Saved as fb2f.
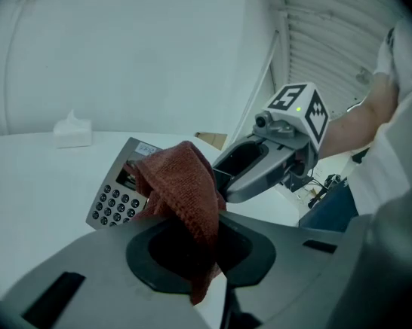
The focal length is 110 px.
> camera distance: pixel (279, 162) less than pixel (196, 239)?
No
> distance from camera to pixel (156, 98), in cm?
47 cm
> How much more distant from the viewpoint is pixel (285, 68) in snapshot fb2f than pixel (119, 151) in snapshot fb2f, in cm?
139 cm
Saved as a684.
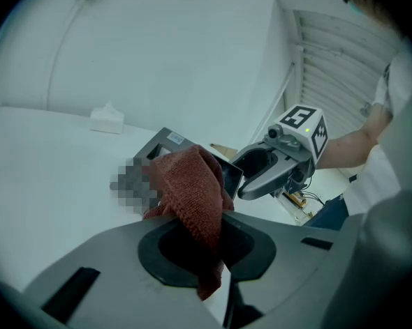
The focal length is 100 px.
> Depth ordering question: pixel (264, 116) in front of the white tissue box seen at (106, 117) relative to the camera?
No
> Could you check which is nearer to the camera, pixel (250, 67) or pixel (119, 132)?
Pixel (119, 132)
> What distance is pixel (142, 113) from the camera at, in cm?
42 cm
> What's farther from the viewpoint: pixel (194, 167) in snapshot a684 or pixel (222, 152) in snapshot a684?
Pixel (222, 152) in snapshot a684
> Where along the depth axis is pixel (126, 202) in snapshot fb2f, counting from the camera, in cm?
11 cm
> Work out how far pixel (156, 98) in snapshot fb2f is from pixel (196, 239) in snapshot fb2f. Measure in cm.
59 cm
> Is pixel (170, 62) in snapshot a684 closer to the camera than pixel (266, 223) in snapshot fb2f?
No
